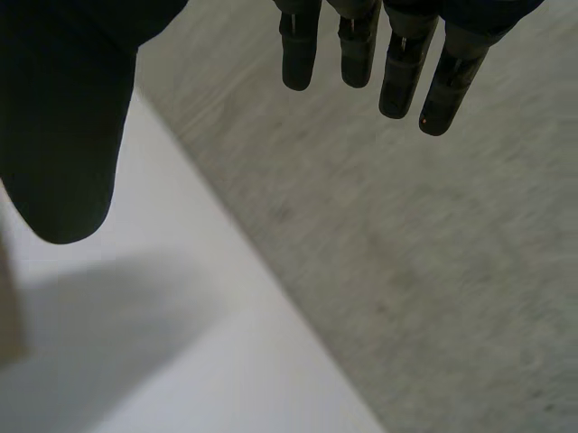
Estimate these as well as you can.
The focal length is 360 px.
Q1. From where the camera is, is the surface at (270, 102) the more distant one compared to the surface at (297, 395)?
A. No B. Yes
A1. B

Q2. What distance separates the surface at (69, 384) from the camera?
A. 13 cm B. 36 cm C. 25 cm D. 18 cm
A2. C

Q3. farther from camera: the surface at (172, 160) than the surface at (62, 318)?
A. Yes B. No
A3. A

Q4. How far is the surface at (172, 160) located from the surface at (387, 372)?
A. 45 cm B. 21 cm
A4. A

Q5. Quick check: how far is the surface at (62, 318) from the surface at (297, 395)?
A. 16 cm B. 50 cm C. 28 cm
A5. C

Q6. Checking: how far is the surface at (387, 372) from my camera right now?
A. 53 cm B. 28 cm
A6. A

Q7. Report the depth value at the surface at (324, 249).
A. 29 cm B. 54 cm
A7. B

